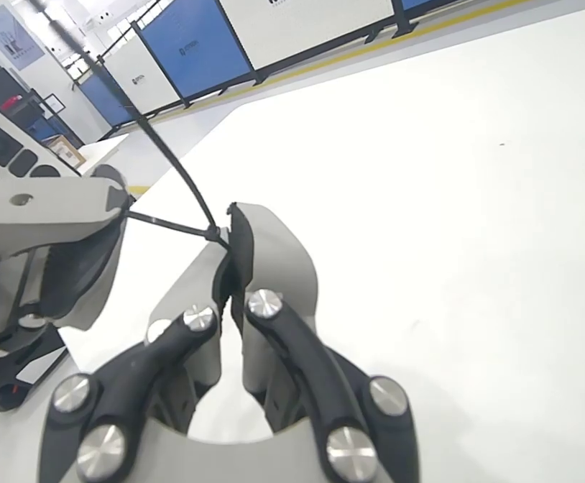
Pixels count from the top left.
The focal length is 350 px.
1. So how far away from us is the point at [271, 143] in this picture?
Approximately 20 in.
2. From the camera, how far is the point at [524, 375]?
Depth: 7 in.
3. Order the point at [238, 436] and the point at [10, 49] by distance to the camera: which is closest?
Closer: the point at [238, 436]
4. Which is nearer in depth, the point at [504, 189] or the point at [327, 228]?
The point at [504, 189] is closer to the camera.
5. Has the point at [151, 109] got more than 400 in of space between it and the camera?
no
